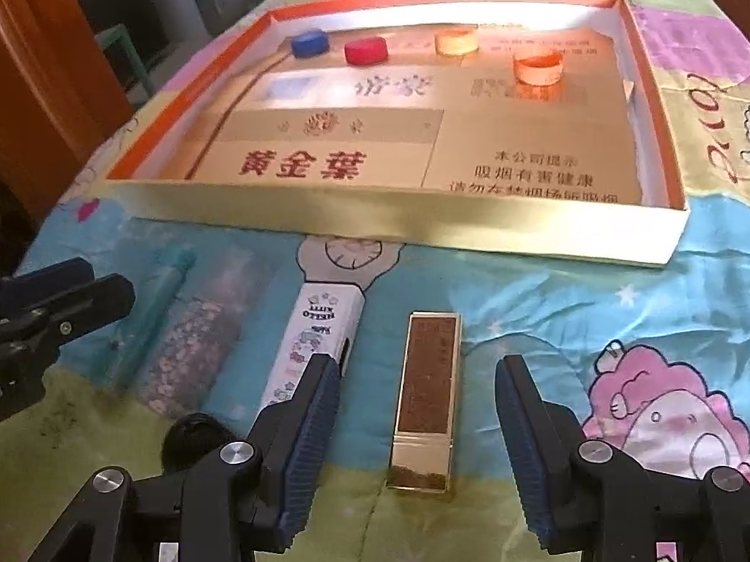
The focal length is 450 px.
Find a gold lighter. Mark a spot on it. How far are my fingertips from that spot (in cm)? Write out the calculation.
Where the fingertips would meet: at (424, 373), depth ~ 12.9 cm
Gold lighter: at (427, 400), depth ~ 13.1 cm
Ahead = object depth - fingertip depth = 13.1 - 12.9 = 0.2 cm
Right of the fingertips ~ 0.1 cm
Down from the fingertips ~ 0.9 cm
Distance = sqrt(ahead**2 + right**2 + down**2) = sqrt(0.2**2 + 0.1**2 + 0.9**2) = 0.9 cm
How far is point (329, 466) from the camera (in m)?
0.14
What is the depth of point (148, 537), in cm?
6.0
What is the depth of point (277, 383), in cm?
14.8
